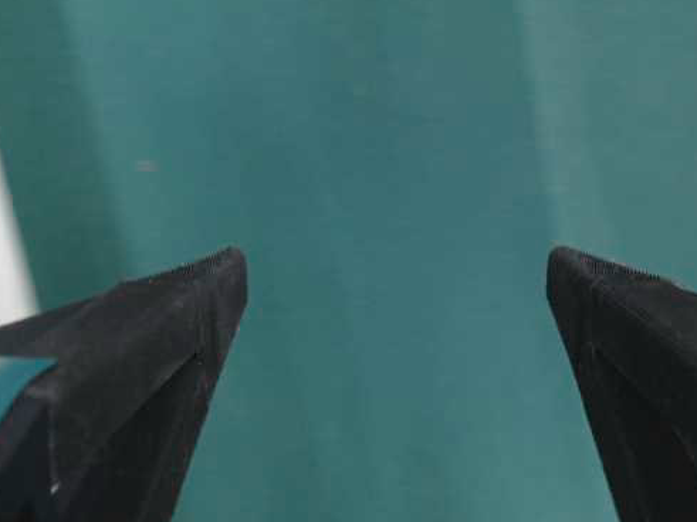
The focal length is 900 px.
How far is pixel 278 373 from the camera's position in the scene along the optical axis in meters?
0.230

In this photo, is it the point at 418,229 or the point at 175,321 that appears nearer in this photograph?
the point at 175,321

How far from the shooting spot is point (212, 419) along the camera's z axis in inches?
9.10

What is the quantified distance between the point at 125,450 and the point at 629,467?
0.073 metres

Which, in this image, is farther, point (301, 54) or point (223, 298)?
point (301, 54)

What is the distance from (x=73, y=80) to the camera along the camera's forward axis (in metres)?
0.230

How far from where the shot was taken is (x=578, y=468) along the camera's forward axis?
22.9cm

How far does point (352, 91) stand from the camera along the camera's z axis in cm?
22.7

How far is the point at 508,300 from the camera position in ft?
0.745

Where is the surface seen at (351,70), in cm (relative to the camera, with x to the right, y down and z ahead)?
(0.1, -4.8, 22.7)

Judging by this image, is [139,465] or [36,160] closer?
[139,465]

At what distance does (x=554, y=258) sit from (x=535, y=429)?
81 mm

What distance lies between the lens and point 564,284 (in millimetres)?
154

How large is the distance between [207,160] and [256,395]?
0.061 m

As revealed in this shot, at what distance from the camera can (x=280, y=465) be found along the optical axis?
0.231 metres

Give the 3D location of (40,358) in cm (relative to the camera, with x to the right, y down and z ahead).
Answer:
(-3.5, 1.1, 10.3)

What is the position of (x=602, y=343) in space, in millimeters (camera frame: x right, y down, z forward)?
(38, 12, 134)

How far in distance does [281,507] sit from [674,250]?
118 millimetres

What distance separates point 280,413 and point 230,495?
25mm

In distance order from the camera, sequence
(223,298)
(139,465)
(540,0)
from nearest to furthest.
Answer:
(139,465), (223,298), (540,0)

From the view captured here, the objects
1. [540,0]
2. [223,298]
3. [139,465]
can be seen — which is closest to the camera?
[139,465]

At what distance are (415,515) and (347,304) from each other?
56 mm

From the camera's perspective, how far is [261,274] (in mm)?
230
